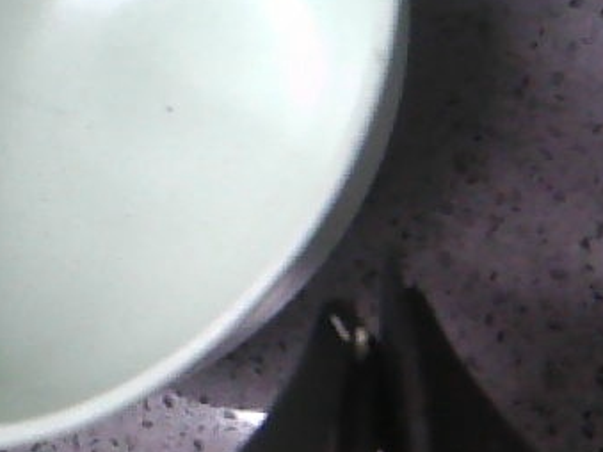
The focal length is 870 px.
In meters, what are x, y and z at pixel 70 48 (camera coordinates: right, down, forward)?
(-0.052, -0.040, 0.200)

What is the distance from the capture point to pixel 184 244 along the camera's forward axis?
0.178m

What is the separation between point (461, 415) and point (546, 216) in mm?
78

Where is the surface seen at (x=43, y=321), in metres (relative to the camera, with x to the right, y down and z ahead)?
(-0.047, 0.017, 0.170)

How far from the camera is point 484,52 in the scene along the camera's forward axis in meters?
0.164

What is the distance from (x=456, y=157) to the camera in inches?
6.43

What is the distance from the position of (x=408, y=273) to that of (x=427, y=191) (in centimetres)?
1.6

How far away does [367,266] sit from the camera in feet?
0.547

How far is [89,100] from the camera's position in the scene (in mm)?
196

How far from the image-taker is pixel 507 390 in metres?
0.153

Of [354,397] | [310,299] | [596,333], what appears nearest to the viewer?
[354,397]

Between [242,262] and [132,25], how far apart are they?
2.51 inches

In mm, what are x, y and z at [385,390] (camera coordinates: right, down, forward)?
(9, 18, 97)

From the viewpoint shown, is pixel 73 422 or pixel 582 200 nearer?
pixel 73 422

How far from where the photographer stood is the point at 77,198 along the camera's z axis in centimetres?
19.1

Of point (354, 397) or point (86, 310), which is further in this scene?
point (86, 310)

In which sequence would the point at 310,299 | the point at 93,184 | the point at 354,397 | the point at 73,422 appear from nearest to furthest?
1. the point at 354,397
2. the point at 73,422
3. the point at 310,299
4. the point at 93,184

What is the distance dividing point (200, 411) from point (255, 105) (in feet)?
0.200

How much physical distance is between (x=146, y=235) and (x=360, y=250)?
4.5 centimetres

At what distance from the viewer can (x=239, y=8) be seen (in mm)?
185

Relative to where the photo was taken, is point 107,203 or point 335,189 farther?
point 107,203

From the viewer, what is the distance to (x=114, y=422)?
183 millimetres

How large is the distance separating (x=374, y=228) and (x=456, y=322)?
0.94 inches
